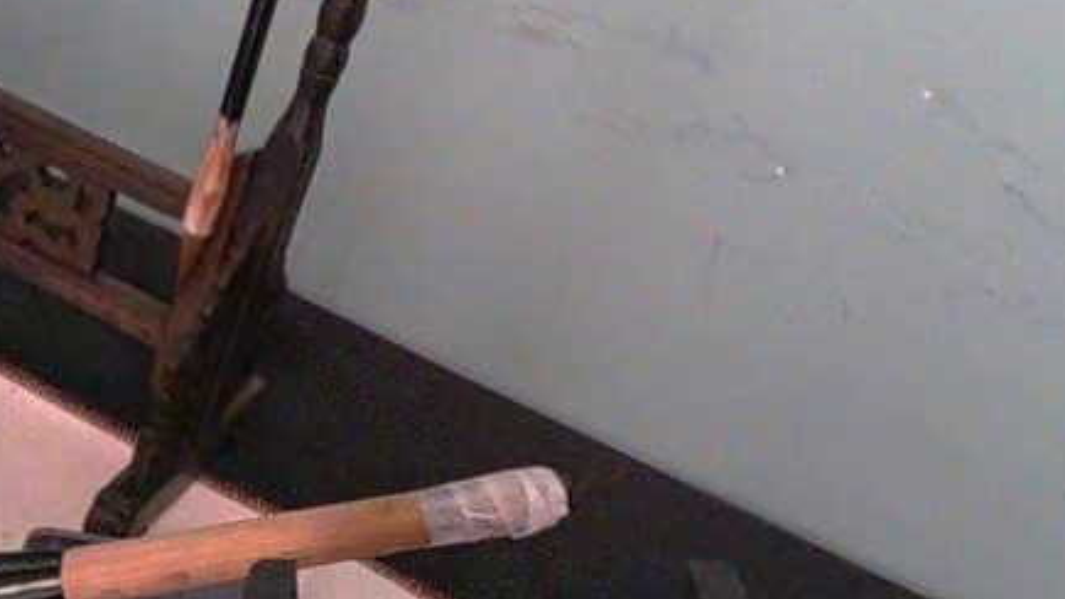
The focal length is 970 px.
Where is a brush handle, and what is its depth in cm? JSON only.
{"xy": [516, 504], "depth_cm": 22.3}
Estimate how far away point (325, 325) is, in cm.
47.4
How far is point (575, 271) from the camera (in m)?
0.453
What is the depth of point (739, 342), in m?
0.444
